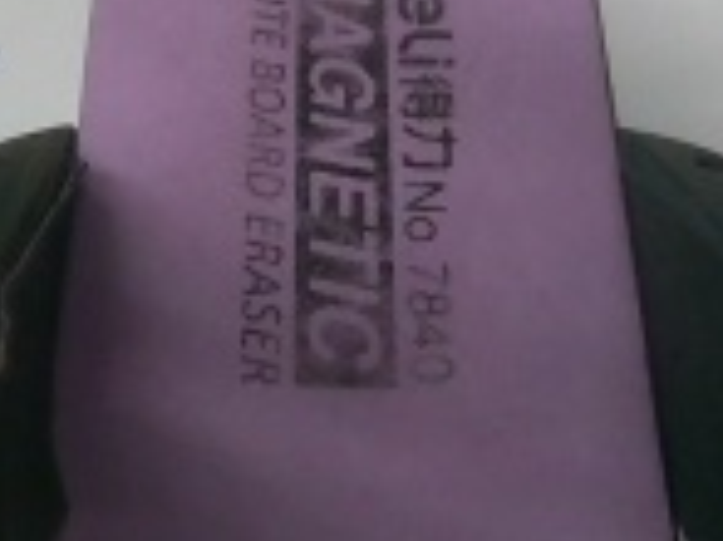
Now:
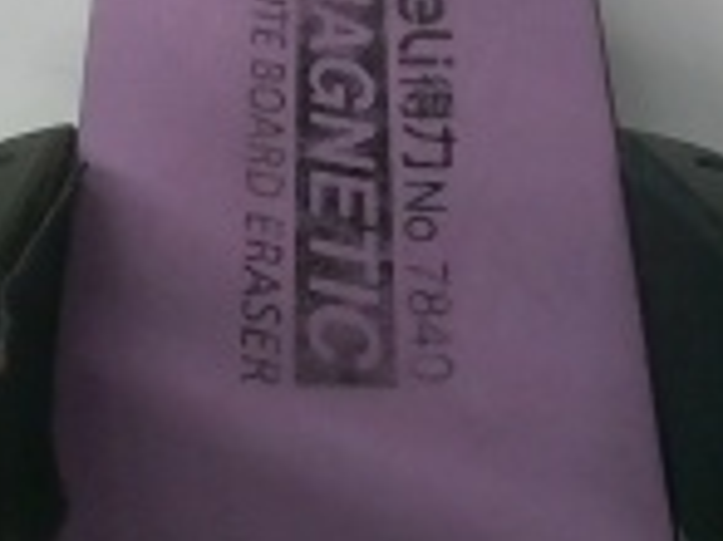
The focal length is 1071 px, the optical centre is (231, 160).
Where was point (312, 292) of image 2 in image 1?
moved
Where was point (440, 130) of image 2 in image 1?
moved
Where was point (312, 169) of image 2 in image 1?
moved
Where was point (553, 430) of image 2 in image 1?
moved
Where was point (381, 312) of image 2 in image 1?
moved
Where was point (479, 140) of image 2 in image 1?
moved
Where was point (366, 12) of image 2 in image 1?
moved
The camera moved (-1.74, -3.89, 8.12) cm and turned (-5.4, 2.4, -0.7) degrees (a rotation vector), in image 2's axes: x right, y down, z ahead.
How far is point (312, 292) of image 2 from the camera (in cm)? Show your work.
In image 1: it moved, so can't triangulate
Estimated depth ≈ 8.5 cm
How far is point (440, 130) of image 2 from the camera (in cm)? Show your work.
In image 1: it moved, so can't triangulate
Estimated depth ≈ 8.9 cm
